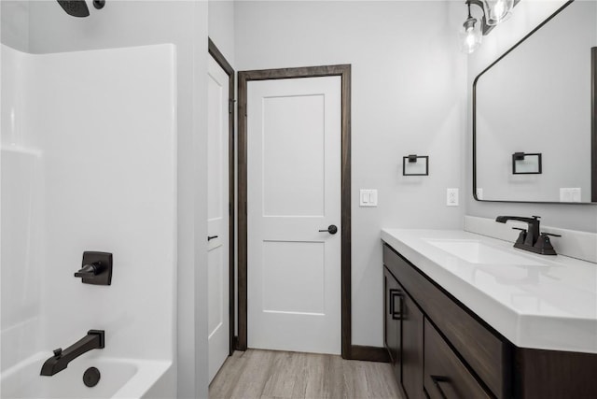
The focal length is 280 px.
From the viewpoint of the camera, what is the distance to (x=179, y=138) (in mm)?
1024

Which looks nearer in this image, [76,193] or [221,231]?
[76,193]

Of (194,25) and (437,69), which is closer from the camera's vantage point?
(194,25)

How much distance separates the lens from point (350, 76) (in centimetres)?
201

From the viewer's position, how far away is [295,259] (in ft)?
6.91

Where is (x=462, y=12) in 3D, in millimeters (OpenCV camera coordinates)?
(1127, -1284, 1914)

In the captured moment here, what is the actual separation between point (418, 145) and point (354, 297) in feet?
3.91

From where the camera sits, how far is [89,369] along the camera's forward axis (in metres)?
0.98

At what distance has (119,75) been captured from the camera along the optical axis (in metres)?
0.99

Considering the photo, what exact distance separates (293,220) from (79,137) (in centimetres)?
138

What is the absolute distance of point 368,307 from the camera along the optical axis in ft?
6.62

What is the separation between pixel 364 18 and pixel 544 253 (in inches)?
72.9

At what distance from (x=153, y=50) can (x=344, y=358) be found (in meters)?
2.12

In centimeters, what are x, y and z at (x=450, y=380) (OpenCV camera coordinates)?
(46, 55, 84)

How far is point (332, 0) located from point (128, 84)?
1.71 m

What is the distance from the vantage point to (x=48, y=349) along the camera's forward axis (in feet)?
3.41

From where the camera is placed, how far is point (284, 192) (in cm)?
211

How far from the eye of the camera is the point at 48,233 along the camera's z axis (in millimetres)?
1040

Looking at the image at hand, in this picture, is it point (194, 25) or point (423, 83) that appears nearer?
point (194, 25)

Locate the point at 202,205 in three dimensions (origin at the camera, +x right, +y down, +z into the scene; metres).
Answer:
(-0.37, 0.02, 1.08)

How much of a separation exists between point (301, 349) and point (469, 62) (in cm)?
238
